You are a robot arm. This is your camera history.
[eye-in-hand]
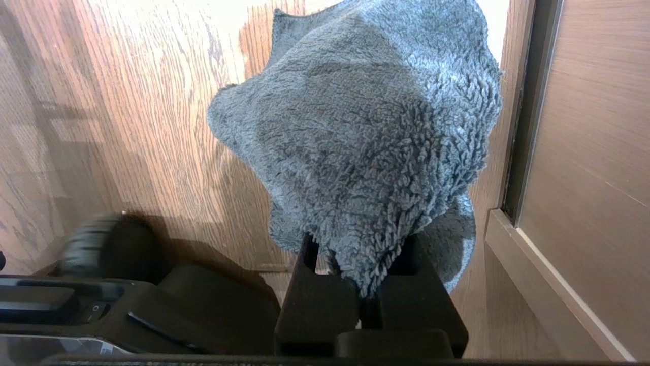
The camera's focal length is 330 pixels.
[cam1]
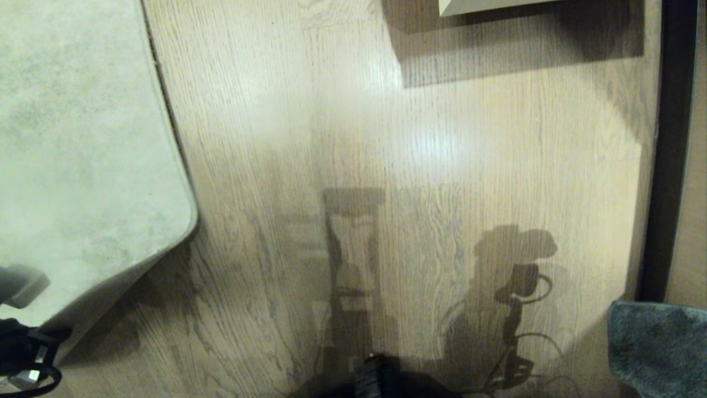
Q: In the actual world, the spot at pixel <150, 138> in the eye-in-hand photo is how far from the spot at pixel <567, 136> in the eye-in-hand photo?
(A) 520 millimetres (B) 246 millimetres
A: (A) 520 millimetres
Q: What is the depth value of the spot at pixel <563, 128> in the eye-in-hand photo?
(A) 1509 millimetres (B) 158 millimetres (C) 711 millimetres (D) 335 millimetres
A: (D) 335 millimetres
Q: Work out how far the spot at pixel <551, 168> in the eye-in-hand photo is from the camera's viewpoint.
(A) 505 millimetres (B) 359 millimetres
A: (B) 359 millimetres
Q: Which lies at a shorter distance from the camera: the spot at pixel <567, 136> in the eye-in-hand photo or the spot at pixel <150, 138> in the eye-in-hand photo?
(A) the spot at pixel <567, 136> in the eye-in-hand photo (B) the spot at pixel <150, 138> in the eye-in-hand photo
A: (A) the spot at pixel <567, 136> in the eye-in-hand photo
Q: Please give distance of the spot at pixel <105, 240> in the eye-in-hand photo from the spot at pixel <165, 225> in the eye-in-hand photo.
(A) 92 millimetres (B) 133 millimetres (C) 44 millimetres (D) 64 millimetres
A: (A) 92 millimetres
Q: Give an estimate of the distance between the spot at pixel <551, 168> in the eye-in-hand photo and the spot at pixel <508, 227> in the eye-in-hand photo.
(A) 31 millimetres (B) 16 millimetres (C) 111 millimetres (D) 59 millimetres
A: (C) 111 millimetres
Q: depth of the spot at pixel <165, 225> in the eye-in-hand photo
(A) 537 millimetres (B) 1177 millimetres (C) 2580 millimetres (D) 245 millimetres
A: (A) 537 millimetres
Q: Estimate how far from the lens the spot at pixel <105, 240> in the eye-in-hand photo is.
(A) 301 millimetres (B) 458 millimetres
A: (B) 458 millimetres
